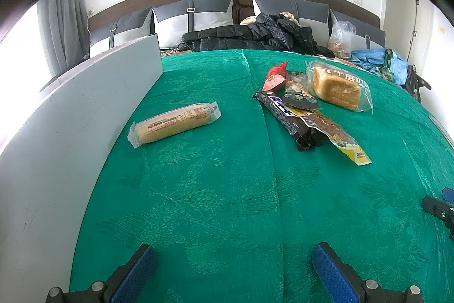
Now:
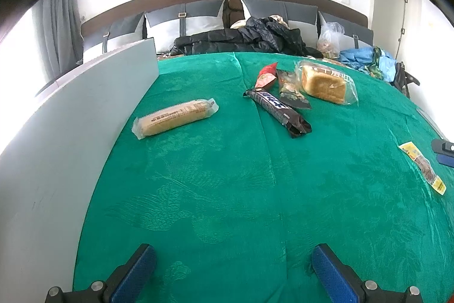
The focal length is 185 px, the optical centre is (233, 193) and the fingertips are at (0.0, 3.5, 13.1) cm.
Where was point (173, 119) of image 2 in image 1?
[171, 126]
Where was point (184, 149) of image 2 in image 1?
[182, 161]
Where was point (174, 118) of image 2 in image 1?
[173, 125]
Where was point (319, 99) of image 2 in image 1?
[331, 104]
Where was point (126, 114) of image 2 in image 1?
[125, 117]
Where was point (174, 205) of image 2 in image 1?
[167, 228]
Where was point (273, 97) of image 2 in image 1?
[283, 102]
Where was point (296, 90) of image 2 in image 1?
[304, 91]
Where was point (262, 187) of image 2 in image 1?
[263, 212]
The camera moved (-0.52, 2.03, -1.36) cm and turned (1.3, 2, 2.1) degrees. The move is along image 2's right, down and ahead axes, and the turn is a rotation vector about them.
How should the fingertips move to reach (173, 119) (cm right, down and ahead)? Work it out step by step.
Match in image 1: (171, 126)
Lens distortion: too large to triangulate
Depth: about 18.8 cm
Right of the camera: about -6.7 cm
Down from the camera: about -8.3 cm
Offset = (right, down, depth) - fingertips = (-6.7, -8.3, 18.8) - (0.0, 3.5, 13.1) = (-6.7, -11.8, 5.7) cm
Between the fingers? no
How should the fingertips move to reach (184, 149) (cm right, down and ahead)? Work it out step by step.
Match in image 1: (182, 161)
Lens distortion: too large to triangulate
Depth: about 17.5 cm
Right of the camera: about -4.8 cm
Down from the camera: about -4.4 cm
Offset = (right, down, depth) - fingertips = (-4.8, -4.4, 17.5) - (0.0, 3.5, 13.1) = (-4.8, -7.9, 4.4) cm
Between the fingers? no
